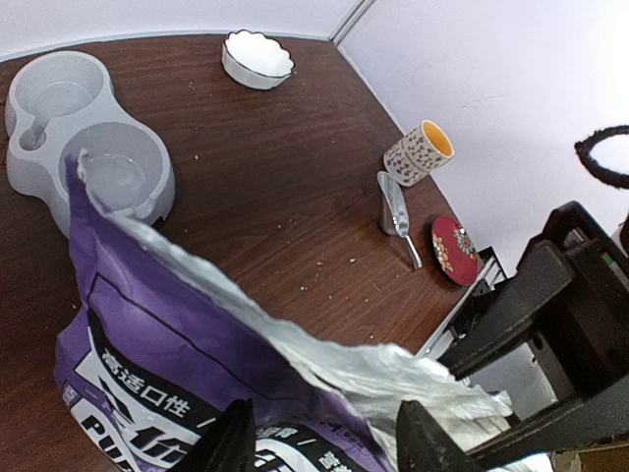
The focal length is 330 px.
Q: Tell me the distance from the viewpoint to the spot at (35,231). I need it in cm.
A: 26.9 cm
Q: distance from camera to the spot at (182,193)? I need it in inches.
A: 15.4 in
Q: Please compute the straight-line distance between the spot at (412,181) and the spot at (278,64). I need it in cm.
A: 34.9 cm
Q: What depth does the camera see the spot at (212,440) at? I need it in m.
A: 0.068 m
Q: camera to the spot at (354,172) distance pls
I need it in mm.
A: 590 mm
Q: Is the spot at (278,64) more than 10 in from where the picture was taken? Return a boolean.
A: true
